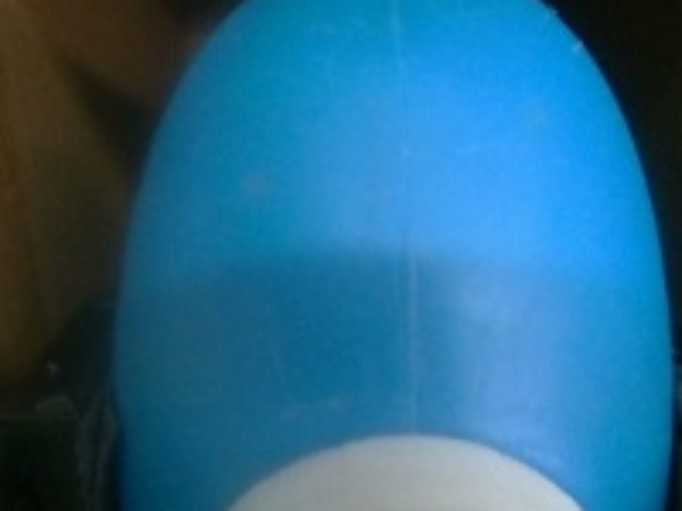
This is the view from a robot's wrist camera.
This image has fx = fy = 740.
### Out of the surface at (663, 35) and the surface at (8, 209), which is closer in?
1) the surface at (8, 209) 2) the surface at (663, 35)
1) the surface at (8, 209)

### Can you tell how far the blue bottle at (397, 267) is from the camera?
1) 6.8 cm 2) 14.4 cm
1) 6.8 cm

### Depth reading at the surface at (15, 8)?
1) 3.2 cm 2) 9.1 cm 3) 5.4 cm 4) 1.9 cm
2) 9.1 cm

### Checking: how far is the surface at (213, 410) from my camera right now?
1) 7.0 cm 2) 4.1 cm
1) 7.0 cm

### how far away is the surface at (267, 454) from the camera in this shot
1) 29.7 cm 2) 14.2 cm 3) 6.8 cm
3) 6.8 cm

### Tell me how far into the scene the surface at (335, 345) sits, measured from the camera.
1) 6.8 cm 2) 3.5 cm
1) 6.8 cm

### How much distance lies between the blue bottle at (397, 267) and the surface at (267, 454), point to point? Use cm.
2.1 cm.

### What is the Euclidean distance between the surface at (213, 410) and the surface at (335, 345)? Use cm.
1.4 cm.

